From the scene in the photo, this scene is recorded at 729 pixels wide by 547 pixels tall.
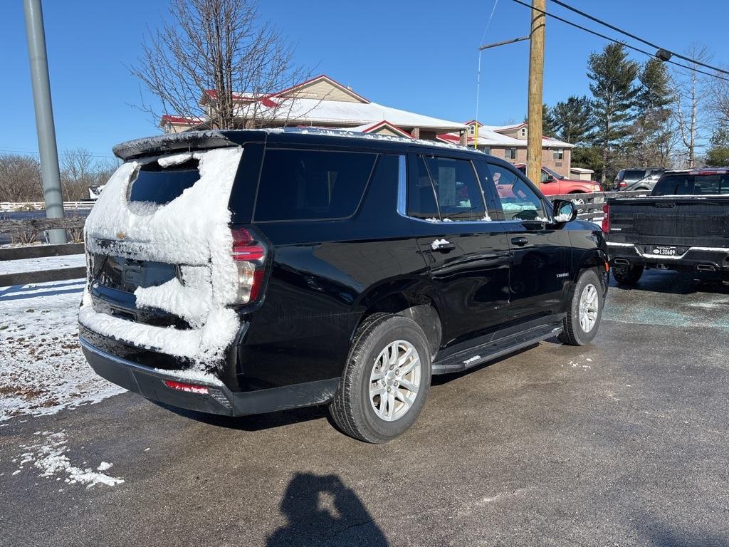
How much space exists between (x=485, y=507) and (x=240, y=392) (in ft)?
4.59

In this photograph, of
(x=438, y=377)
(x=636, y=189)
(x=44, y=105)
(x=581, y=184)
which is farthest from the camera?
(x=636, y=189)

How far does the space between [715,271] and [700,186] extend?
8.48ft

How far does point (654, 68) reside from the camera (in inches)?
2302

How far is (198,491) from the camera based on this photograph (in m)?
3.09

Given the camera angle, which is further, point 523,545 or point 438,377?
point 438,377

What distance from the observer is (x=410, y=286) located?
3660 millimetres

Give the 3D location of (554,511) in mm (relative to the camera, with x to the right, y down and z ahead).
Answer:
(969, 1208, 2824)

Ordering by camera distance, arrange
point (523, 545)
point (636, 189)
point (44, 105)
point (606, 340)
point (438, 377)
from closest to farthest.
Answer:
point (523, 545)
point (438, 377)
point (606, 340)
point (44, 105)
point (636, 189)

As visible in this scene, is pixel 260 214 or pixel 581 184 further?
pixel 581 184

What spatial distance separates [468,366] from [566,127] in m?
72.4

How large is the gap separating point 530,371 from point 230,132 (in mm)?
3471

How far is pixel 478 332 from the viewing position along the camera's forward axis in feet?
14.4

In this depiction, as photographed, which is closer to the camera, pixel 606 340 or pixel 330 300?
pixel 330 300

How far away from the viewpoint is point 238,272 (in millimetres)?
2846

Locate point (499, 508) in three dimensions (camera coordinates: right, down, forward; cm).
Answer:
(69, 121, 285)

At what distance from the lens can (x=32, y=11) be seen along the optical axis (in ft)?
24.5

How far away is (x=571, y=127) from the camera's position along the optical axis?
222 ft

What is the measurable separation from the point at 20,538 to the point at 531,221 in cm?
428

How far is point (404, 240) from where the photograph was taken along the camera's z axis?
12.0 ft

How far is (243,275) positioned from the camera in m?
2.85

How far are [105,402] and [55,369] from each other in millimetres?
1067

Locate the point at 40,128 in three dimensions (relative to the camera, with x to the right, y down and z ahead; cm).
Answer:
(-455, -204, 782)
